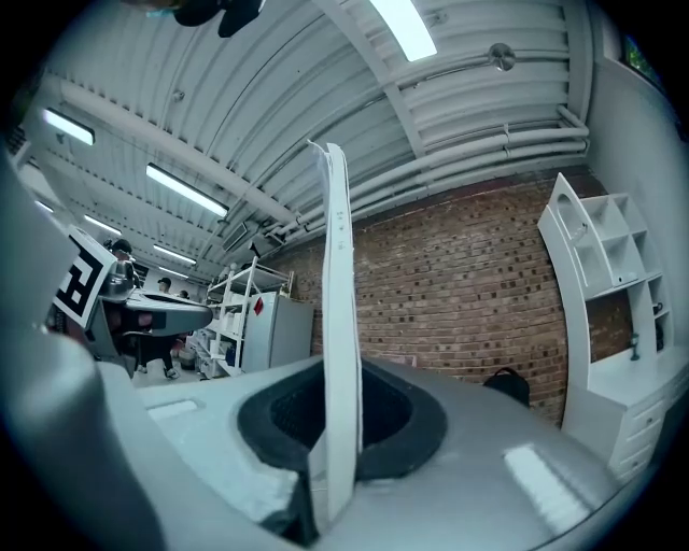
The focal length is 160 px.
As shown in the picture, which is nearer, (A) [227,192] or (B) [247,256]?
(A) [227,192]

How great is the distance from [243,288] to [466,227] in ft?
10.84

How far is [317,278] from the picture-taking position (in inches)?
82.34

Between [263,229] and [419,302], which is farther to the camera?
[263,229]

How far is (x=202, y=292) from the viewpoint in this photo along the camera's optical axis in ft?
13.30

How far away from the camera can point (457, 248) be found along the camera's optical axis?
1.20 meters

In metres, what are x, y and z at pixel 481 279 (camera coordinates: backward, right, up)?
(-1.021, 1.049, -0.026)

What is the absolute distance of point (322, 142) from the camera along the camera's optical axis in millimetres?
1352

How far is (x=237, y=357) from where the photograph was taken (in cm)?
151.1

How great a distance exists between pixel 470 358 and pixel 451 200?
139.1 cm

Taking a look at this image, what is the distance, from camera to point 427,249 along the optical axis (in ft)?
4.44

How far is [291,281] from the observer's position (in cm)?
227.0

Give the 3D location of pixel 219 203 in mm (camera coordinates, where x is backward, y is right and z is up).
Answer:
(-1673, -1580, 914)

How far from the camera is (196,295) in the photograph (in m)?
3.88

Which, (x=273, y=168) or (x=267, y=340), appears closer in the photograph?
(x=267, y=340)

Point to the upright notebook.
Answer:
[337, 258]

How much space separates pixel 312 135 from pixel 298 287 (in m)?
1.86

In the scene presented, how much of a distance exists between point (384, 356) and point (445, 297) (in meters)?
0.70
